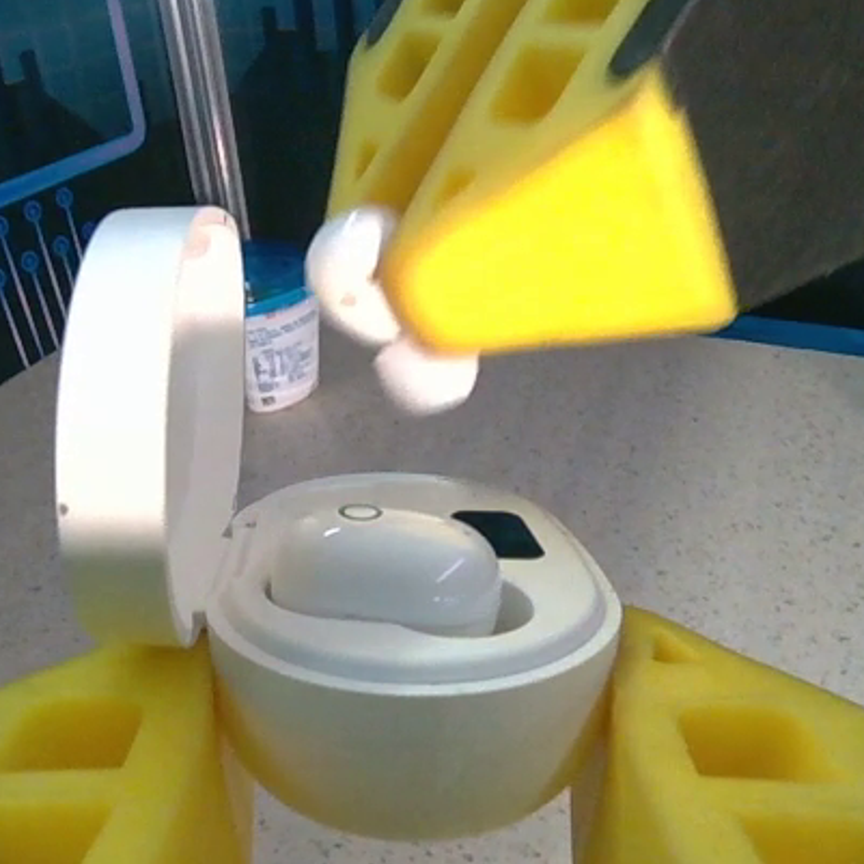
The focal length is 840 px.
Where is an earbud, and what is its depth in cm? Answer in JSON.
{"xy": [412, 569], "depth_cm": 7.2}
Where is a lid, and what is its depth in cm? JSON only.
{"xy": [149, 397], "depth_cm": 5.9}
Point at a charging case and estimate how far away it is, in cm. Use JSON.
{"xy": [388, 731], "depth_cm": 6.3}
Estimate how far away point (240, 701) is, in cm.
6.9
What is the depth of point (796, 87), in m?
0.087
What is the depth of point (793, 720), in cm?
6.5
